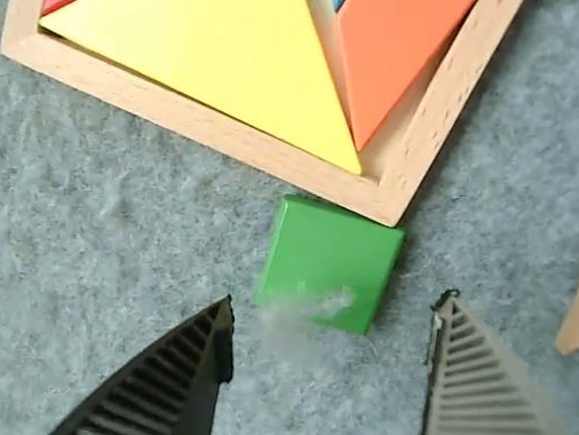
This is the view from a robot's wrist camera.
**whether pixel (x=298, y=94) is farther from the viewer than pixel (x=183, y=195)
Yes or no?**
No.

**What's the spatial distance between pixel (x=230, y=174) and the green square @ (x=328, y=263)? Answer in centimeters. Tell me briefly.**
I get 3.9cm.

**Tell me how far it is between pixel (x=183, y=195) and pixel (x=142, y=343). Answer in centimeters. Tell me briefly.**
Roughly 5.6cm.

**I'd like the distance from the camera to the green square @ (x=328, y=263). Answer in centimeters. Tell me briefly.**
Its depth is about 14.7cm.

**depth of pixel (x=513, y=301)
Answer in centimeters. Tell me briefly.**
Approximately 15.5cm.

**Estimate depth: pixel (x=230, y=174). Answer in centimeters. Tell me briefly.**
It's about 15.2cm away.

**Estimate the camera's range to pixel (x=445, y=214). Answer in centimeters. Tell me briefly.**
Roughly 14.9cm from the viewpoint.

